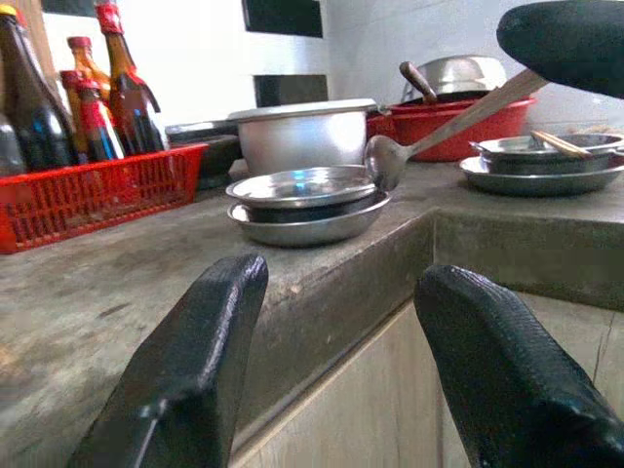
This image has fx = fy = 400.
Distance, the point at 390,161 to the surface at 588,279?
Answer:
0.215 m
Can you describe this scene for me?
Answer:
This looks like a kitchen with a worn grey counter that turns a corner. Bottles and a red basket sit on the left, with a big metal pot and stacked dishes in the middle and more metalware and a red basin on the right. Dark gripper fingers reach in from the bottom, and a ladle extends over the counter from a dark shape at the upper right.
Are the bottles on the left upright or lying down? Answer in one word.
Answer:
Upright
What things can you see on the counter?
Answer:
There are bottles, a red plastic basket, a large silver pot, stacked metal dishes, a ladle, a red basin and some metal bowls.
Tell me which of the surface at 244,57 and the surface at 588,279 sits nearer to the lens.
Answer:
The surface at 588,279
